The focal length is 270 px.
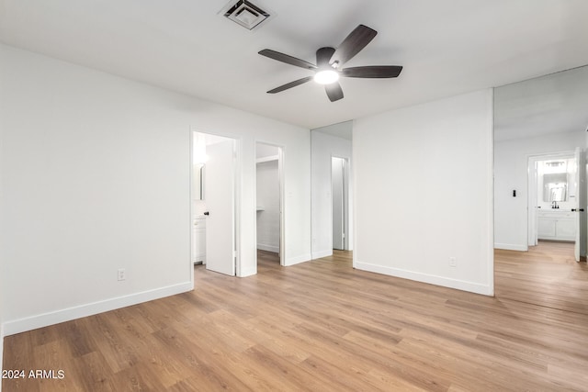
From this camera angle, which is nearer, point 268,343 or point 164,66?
point 268,343

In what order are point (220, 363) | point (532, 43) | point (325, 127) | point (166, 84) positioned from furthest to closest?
point (325, 127)
point (166, 84)
point (532, 43)
point (220, 363)

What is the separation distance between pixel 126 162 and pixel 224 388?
97.9 inches

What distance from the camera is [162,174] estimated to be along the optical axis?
326 cm

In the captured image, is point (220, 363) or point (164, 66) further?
point (164, 66)

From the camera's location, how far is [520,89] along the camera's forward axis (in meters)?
3.13

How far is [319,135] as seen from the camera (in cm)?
540

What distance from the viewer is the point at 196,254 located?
491 cm

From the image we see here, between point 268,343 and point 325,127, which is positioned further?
point 325,127

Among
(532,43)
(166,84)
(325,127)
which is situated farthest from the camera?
(325,127)

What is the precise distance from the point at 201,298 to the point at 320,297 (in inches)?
55.3

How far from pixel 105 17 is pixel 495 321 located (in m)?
4.18

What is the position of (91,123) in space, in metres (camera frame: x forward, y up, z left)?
(2.78, 0.74, 2.07)

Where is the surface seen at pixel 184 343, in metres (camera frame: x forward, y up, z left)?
(2.21, -1.20, 0.89)

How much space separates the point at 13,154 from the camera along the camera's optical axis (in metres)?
2.38

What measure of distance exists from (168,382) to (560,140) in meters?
4.56

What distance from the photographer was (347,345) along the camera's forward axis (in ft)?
7.13

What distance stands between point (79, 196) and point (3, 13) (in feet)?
4.96

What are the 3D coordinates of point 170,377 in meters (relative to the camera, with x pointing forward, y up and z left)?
(1.79, -1.19, 0.81)

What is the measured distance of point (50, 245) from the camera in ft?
8.35

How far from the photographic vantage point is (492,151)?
129 inches

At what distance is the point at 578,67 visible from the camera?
2.76 meters

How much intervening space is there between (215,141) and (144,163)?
1.81 m
